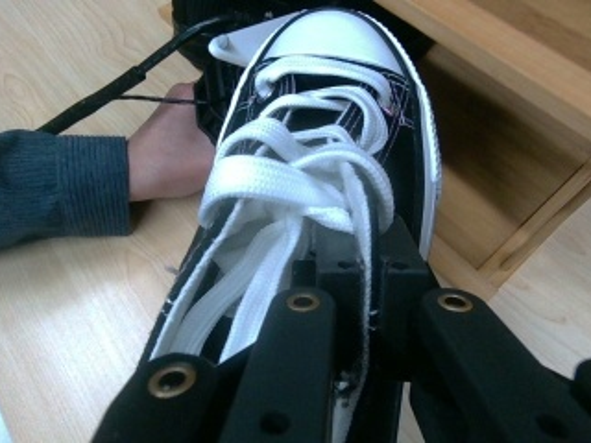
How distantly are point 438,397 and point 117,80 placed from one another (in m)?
0.291

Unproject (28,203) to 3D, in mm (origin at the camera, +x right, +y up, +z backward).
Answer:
(-182, 12, -281)

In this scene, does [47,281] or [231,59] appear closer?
[231,59]

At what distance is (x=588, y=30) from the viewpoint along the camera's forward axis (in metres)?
0.163

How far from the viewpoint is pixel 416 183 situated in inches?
5.11

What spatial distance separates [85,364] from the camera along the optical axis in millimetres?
300

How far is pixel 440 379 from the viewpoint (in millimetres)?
67

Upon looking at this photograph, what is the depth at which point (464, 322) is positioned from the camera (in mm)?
66

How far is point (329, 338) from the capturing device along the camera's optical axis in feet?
0.209

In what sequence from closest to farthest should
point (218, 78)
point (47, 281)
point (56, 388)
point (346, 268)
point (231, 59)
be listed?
point (346, 268)
point (231, 59)
point (218, 78)
point (56, 388)
point (47, 281)

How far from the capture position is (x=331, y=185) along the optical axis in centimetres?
10.3

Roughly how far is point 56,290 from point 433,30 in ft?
1.068

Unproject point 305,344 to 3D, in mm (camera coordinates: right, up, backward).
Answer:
(2, -19, -63)

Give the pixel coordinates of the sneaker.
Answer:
(322, 139)

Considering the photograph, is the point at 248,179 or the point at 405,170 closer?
the point at 248,179

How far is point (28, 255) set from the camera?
0.343 meters

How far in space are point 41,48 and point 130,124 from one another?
0.170 meters

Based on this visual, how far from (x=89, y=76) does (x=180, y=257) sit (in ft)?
0.815
